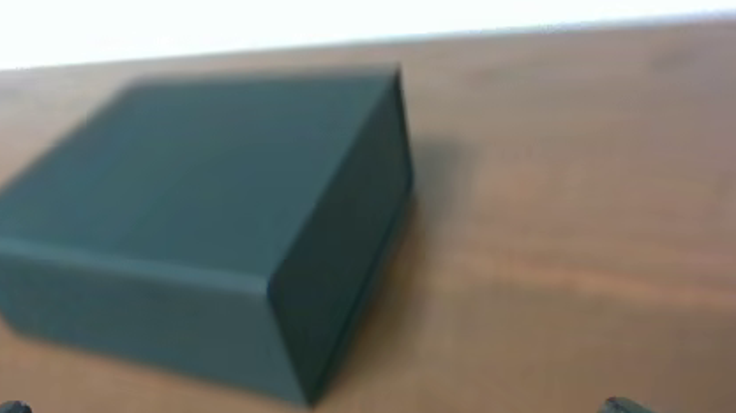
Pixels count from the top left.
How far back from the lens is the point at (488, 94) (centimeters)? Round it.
46 cm

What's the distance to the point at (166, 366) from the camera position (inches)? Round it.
11 in

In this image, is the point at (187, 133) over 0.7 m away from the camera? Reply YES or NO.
NO

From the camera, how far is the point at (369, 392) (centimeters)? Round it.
26 cm

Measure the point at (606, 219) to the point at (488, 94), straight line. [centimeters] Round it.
17 cm

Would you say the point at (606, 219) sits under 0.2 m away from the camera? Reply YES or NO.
NO

